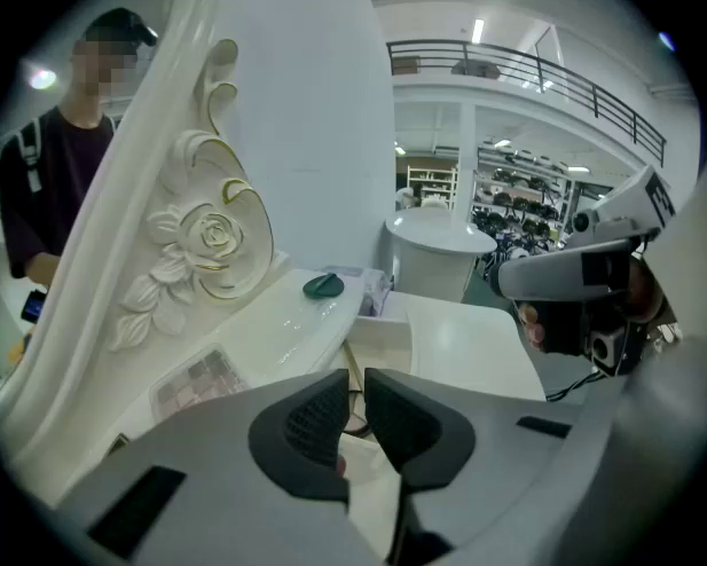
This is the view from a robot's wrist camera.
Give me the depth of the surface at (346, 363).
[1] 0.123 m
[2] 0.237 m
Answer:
2
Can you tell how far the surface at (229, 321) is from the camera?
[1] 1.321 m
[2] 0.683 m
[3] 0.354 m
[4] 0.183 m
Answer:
4
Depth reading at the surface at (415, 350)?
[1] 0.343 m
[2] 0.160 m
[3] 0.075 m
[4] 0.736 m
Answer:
2
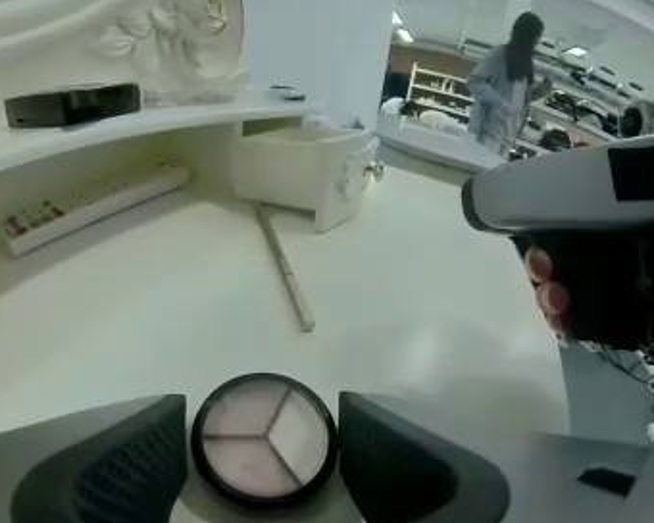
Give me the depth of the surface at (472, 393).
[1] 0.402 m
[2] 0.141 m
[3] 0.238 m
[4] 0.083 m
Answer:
2
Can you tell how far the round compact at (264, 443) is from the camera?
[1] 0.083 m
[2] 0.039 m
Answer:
1
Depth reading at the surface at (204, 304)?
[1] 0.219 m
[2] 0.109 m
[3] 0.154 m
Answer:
3
